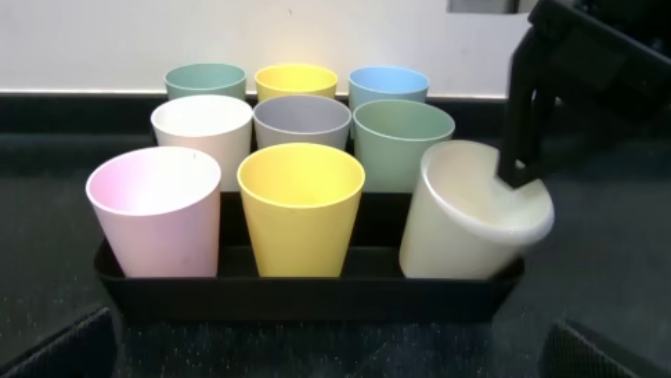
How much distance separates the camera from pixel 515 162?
234 mm

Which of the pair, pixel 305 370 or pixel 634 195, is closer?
pixel 305 370

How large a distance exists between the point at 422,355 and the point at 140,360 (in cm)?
17.1

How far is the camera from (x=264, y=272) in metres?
0.294

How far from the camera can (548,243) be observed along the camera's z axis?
384 mm

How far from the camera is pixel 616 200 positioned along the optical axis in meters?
0.453

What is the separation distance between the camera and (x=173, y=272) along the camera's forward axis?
26.5cm

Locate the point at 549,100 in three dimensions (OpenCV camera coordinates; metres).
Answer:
(0.099, -0.041, 0.216)

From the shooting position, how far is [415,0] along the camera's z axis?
18.26 inches

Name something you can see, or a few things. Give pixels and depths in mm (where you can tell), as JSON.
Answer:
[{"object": "yellow cup", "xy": [300, 208], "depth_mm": 248}, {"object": "pink cup", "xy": [154, 208]}, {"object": "cream cup", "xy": [465, 222], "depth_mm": 261}, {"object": "black tray", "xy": [300, 291], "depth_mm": 275}]

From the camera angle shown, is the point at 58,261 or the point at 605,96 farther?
the point at 58,261

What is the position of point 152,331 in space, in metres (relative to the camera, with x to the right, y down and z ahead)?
(-0.117, 0.091, 0.276)

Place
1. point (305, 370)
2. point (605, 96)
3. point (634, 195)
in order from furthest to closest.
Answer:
point (634, 195) → point (305, 370) → point (605, 96)

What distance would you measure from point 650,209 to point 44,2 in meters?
0.637

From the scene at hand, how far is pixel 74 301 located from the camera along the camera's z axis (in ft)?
0.962

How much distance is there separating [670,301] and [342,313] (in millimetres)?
236

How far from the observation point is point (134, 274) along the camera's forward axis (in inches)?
10.46

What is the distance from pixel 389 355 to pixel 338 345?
3.2cm
